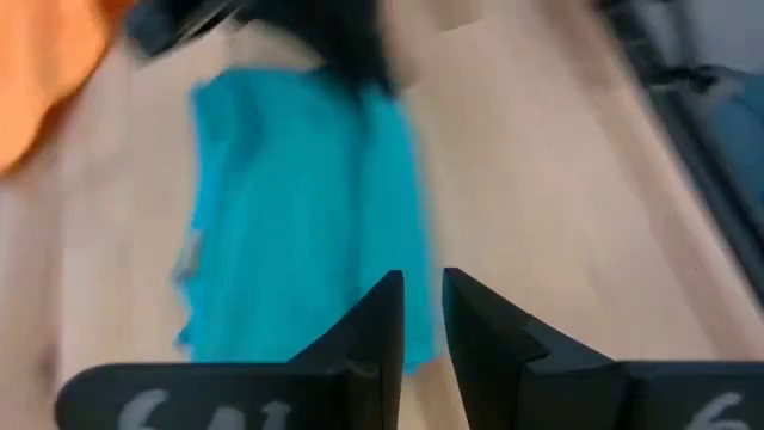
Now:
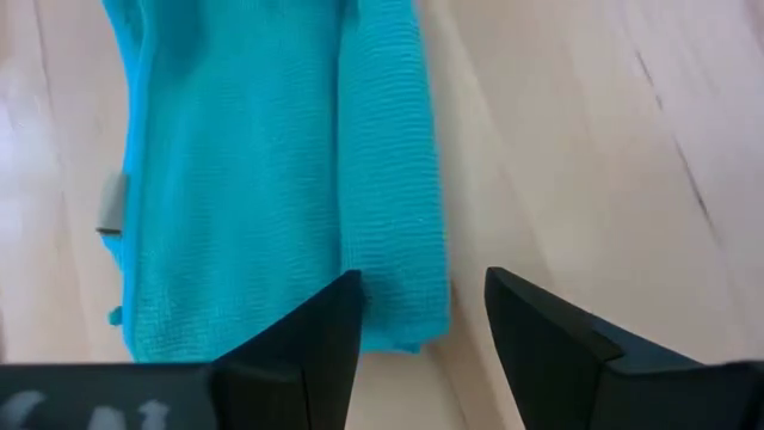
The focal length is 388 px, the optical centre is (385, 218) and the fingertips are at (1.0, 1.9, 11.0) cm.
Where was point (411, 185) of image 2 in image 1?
[410, 250]
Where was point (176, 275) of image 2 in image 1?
[231, 315]
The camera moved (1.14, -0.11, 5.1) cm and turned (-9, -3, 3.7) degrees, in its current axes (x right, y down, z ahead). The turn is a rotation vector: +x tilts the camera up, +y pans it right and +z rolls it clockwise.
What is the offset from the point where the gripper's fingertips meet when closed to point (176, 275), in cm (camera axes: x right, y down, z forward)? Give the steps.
Match in image 1: (231, 315)
Lens distortion: small
With the camera's turn undone = (231, 315) rotated by (9, 3, -3.7) degrees = (262, 260)
Shift in x = 262 - 176 = 86 px
Pixels from centre = 262 - 385 = -123 px
Depth = (focal length × move right - pixels from centre × move ahead) / shift = (388 × 1.14 - (-123) × 5.1) / 86 = (442.32 - (-627.3)) / 86 = 1069.62 / 86 = 12.4 cm
Right of the camera = (x - centre x) × depth / focal length = (176 - 385) × 12.4 / 388 = -6.7 cm
Down from the camera = (y - centre y) × depth / focal length = (275 - 218) × 12.4 / 388 = 1.8 cm
Offset = (right, down, depth) - fingertips = (-6.7, 1.8, 12.4) - (1.0, 1.9, 11.0) = (-7.7, -0.1, 1.4) cm
Between the fingers? no
